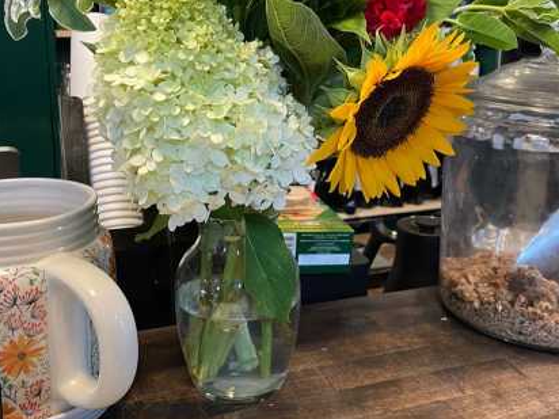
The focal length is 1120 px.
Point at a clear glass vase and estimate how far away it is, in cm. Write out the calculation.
Pixel: (229, 320)
Endpoints: (204, 224), (251, 402)
Apparent size = √((251 − 204)² + (402 − 224)²) = 184 px
True size ≈ 14.8 cm
Distance from the camera = focal length × true size / apparent size = 1120 × 14.8 / 184 = 90.1 cm
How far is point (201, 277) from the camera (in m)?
0.89
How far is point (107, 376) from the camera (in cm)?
79.7
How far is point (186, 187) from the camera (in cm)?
75.4
